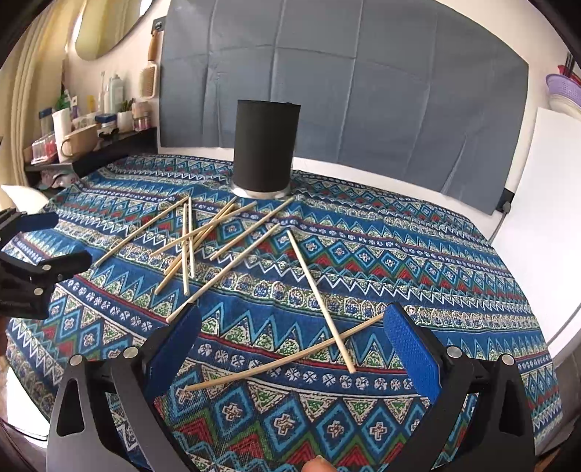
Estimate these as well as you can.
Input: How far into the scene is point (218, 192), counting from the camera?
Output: 14.8 inches
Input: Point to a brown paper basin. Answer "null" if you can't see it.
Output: null
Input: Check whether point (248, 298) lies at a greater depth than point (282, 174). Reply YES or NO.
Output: NO
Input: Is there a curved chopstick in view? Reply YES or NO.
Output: YES
